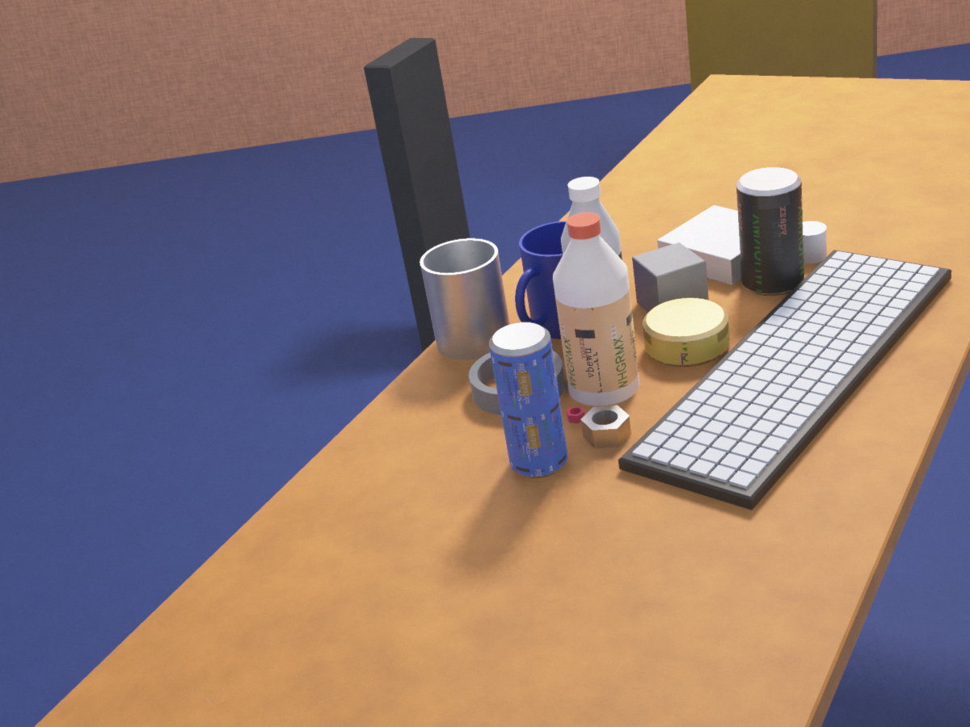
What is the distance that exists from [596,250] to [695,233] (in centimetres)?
31.2

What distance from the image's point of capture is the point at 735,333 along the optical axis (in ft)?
4.22

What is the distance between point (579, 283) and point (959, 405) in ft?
5.40

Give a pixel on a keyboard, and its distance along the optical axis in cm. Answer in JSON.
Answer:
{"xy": [785, 379], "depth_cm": 117.0}

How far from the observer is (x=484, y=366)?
1270mm

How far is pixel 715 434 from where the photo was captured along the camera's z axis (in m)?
1.11

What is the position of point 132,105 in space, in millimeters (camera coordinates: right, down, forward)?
(-1247, -915, 4474)

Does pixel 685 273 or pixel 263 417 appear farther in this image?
pixel 263 417

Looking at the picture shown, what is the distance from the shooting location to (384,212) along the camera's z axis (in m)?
3.85

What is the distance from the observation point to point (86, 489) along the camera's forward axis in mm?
2769

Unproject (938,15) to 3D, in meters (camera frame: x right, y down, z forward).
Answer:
(1.539, -1.180, 4.283)

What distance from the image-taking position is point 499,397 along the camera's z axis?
1.10 metres

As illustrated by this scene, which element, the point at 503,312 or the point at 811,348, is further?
the point at 503,312

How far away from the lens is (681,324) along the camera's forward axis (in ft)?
4.10

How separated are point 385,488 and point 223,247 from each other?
9.122ft

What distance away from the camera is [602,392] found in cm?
120.2

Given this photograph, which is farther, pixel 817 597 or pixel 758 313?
pixel 758 313

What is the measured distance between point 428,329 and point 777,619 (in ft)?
6.83
